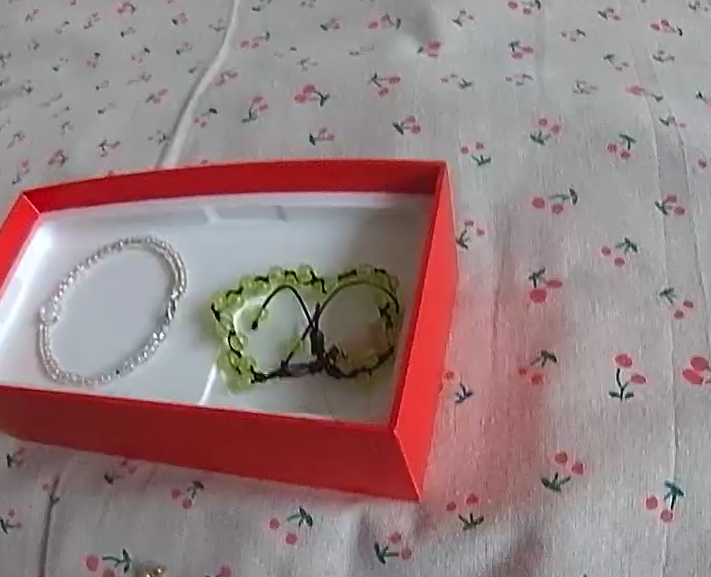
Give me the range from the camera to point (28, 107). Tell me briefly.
I'd say 40.1 cm.
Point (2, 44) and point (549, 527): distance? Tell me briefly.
54.1 cm or so.
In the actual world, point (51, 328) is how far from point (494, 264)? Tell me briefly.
Around 17.1 cm, point to point.
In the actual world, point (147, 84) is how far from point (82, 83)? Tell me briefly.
Around 7.3 cm, point to point.
